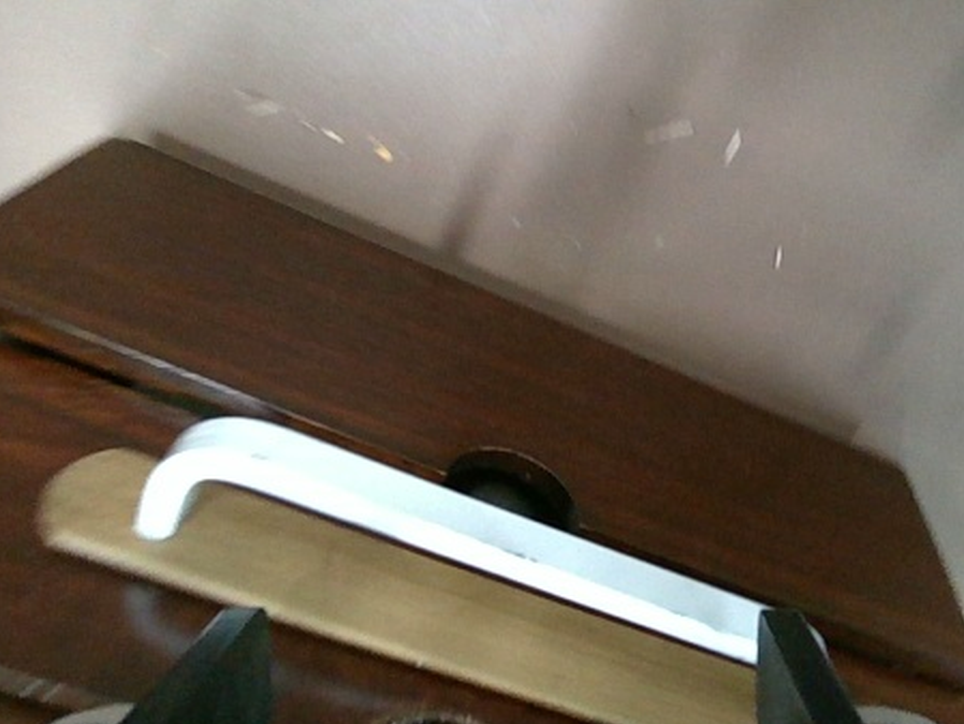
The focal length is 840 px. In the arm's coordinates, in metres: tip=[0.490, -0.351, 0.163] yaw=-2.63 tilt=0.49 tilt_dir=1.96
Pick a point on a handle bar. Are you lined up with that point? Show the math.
Handle bar: at (454, 512)
Spot straight below the gripper: (523, 560)
Gap right in the picture ~ -0.016 m
Gap up in the picture ~ 0.009 m
Picture right, in the arm's axes = (cos(yaw), sin(yaw)) = (cos(-2.63), sin(-2.63)) = (-0.872, -0.490)
Picture up, in the arm's axes = (-sin(yaw), cos(yaw)) = (0.490, -0.872)
Move = gap right * picture right + gap up * picture up = -0.016 * (-0.872, -0.490) + 0.009 * (0.490, -0.872) = (0.018, 0.000) m
Target = tip + move = (0.490, -0.351) + (0.018, 0.000) = (0.508, -0.351) m
Length of the move = sqrt(0.018**2 + 0.000**2) = 0.018 m
Lined up (within 0.02 m)? 0.018 < 0.02, so yes
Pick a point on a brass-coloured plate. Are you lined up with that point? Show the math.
Brass-coloured plate: at (366, 587)
Spot straight below the gripper: (523, 560)
Gap right in the picture ~ -0.037 m
Gap up in the picture ~ -0.013 m
Picture right, in the arm's axes = (cos(yaw), sin(yaw)) = (cos(-2.63), sin(-2.63)) = (-0.872, -0.490)
Picture up, in the arm's axes = (-sin(yaw), cos(yaw)) = (0.490, -0.872)
Move = gap right * picture right + gap up * picture up = -0.037 * (-0.872, -0.490) + (-0.013) * (0.490, -0.872) = (0.026, 0.029) m
Target = tip + move = (0.490, -0.351) + (0.026, 0.029) = (0.516, -0.322) m
Length of the move = sqrt(0.026**2 + 0.029**2) = 0.039 m
Lined up (within 0.02 m)? 0.039 >= 0.02, so no
